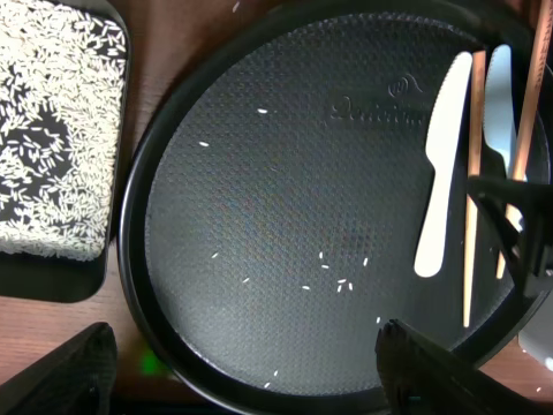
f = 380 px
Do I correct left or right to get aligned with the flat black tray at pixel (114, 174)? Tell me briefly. Left.
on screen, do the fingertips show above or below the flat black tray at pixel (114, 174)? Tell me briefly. In the camera image, the fingertips are below the flat black tray at pixel (114, 174).
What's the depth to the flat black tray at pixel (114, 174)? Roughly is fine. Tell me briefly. It's 254 mm away.
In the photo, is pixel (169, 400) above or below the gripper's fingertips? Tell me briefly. In the photo, pixel (169, 400) is below the gripper's fingertips.
